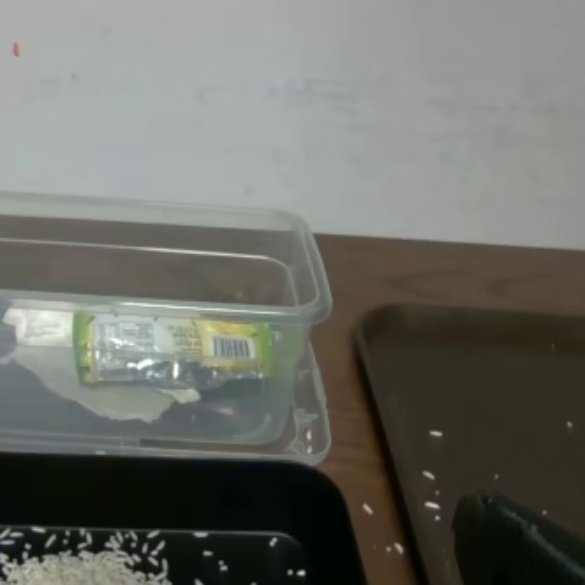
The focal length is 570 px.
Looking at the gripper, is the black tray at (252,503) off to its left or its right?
right

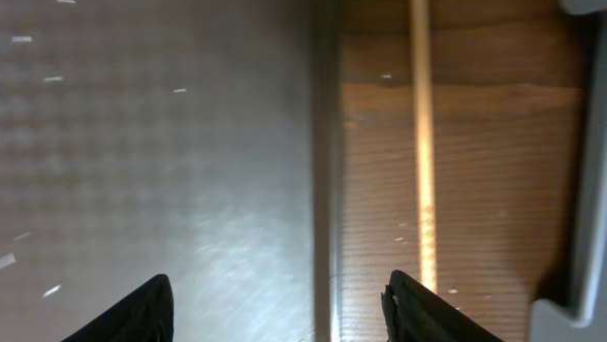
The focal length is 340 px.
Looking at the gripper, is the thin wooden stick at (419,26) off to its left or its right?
right

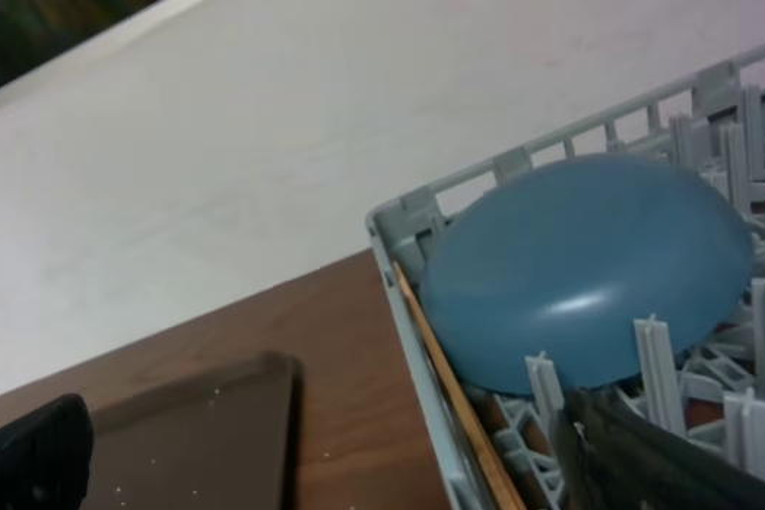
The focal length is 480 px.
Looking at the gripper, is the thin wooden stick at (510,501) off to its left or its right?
right

